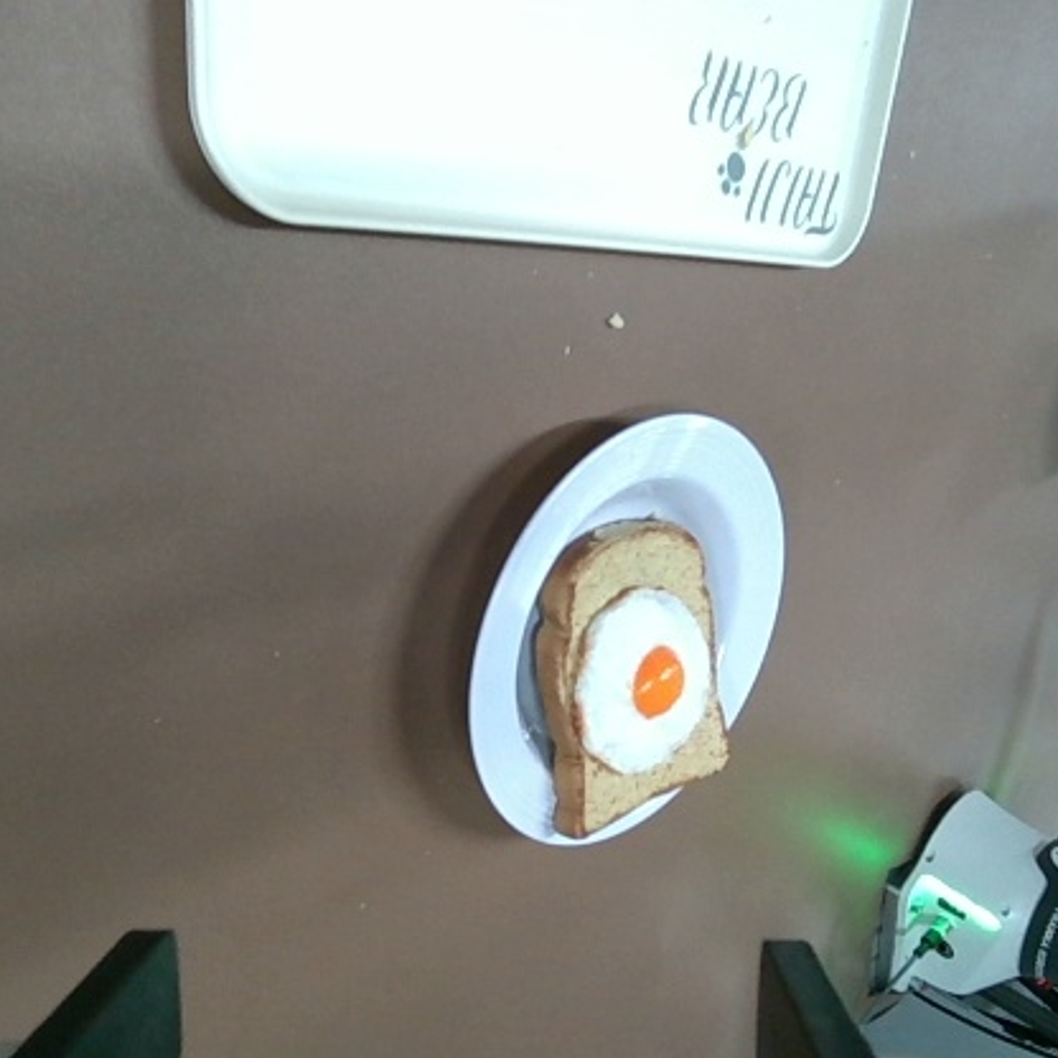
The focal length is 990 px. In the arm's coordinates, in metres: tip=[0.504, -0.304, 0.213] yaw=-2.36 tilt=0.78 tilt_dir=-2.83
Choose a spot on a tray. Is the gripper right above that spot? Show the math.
Tray: pixel (708, 128)
Going straight down, the gripper lands at: (48, 615)
Offset right in the picture ≈ 0.311 m
Offset up in the picture ≈ 0.148 m
Picture right, in the arm's axes = (cos(yaw), sin(yaw)) = (cos(-2.36), sin(-2.36)) = (-0.710, -0.704)
Picture up, in the arm's axes = (-sin(yaw), cos(yaw)) = (0.704, -0.710)
Move = offset right · picture right + offset up · picture up = 0.311 · (-0.710, -0.704) + 0.148 · (0.704, -0.710) = (-0.117, -0.324) m
Target = tip + move = (0.504, -0.304) + (-0.117, -0.324) = (0.387, -0.628) m
Length of the move = √((-0.117)² + (-0.324)²) = 0.344 m
Lined up (within 0.02 m)? 0.344 ≥ 0.02, so no
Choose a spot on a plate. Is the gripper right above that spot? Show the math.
Plate: pixel (690, 471)
Going straight down, the gripper lands at: (48, 615)
Offset right in the picture ≈ 0.282 m
Offset up in the picture ≈ -0.001 m
Picture right, in the arm's axes = (cos(yaw), sin(yaw)) = (cos(-2.36), sin(-2.36)) = (-0.710, -0.704)
Picture up, in the arm's axes = (-sin(yaw), cos(yaw)) = (0.704, -0.710)
Move = offset right · picture right + offset up · picture up = 0.282 · (-0.710, -0.704) + (-0.001) · (0.704, -0.710) = (-0.201, -0.198) m
Target = tip + move = (0.504, -0.304) + (-0.201, -0.198) = (0.303, -0.502) m
Length of the move = √((-0.201)² + (-0.198)²) = 0.282 m
Lined up (within 0.02 m)? 0.282 ≥ 0.02, so no
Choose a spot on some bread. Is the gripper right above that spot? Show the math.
Bread: pixel (621, 558)
Going straight down, the gripper lands at: (48, 615)
Offset right in the picture ≈ 0.246 m
Offset up in the picture ≈ -0.037 m, after correcting for the viewing angle (in raw pixels, the point is above the landing spot)
Picture right, in the arm's axes = (cos(yaw), sin(yaw)) = (cos(-2.36), sin(-2.36)) = (-0.710, -0.704)
Picture up, in the arm's axes = (-sin(yaw), cos(yaw)) = (0.704, -0.710)
Move = offset right · picture right + offset up · picture up = 0.246 · (-0.710, -0.704) + (-0.037) · (0.704, -0.710) = (-0.201, -0.147) m
Target = tip + move = (0.504, -0.304) + (-0.201, -0.147) = (0.303, -0.451) m
Length of the move = √((-0.201)² + (-0.147)²) = 0.249 m
Lined up (within 0.02 m)? 0.249 ≥ 0.02, so no
